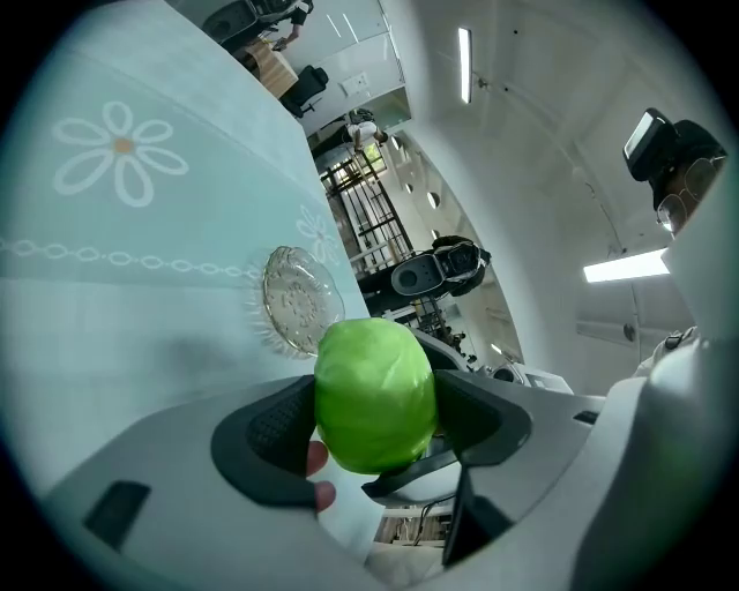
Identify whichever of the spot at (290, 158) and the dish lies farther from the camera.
spot at (290, 158)
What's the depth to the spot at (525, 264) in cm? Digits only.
248
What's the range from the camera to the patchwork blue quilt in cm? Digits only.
not in this picture
